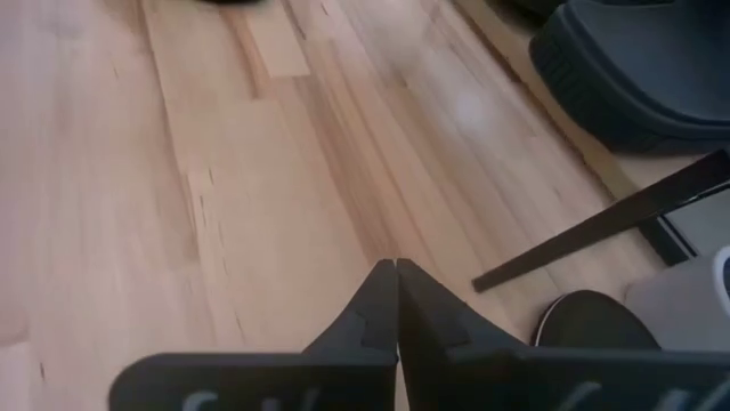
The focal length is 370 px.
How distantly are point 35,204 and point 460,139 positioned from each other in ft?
1.11

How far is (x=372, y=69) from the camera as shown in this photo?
0.39 m

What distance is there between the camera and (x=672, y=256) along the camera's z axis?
0.34 meters

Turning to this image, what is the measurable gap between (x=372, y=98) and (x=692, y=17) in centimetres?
23.7

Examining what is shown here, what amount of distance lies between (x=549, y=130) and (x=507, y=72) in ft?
0.30

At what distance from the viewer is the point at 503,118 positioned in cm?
39.7

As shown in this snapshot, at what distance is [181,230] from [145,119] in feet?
0.35

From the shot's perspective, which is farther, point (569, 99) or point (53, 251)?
point (53, 251)

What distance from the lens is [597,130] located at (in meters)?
0.16

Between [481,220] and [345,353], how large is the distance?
300 millimetres

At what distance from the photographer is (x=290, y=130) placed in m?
0.32

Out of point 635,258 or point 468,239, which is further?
point 635,258

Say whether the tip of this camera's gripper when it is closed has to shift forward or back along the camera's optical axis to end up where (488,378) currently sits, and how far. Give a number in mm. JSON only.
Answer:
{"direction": "back", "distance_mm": 64}

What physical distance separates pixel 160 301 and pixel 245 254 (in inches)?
2.30

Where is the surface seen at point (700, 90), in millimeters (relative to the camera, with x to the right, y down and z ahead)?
(149, -52, 163)

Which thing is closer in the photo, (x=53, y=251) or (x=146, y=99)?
(x=53, y=251)

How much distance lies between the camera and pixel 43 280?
0.22 meters

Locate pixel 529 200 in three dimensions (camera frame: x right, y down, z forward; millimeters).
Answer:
(154, -7, 344)

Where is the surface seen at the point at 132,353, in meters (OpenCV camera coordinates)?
(-0.132, 0.083, 0.209)

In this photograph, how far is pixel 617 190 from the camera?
172mm

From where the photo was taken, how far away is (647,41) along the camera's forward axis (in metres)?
0.17

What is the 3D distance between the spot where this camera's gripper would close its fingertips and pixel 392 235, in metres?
0.18

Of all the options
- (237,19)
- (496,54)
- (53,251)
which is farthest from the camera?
(496,54)

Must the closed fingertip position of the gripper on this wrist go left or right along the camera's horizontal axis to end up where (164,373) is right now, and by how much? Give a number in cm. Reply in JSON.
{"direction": "left", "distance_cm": 3.0}

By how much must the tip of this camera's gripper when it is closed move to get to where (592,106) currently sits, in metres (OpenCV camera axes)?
(0.086, -0.061, 0.046)

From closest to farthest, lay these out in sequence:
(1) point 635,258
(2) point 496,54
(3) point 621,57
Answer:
(3) point 621,57, (1) point 635,258, (2) point 496,54

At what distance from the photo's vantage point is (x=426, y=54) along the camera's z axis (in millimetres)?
424
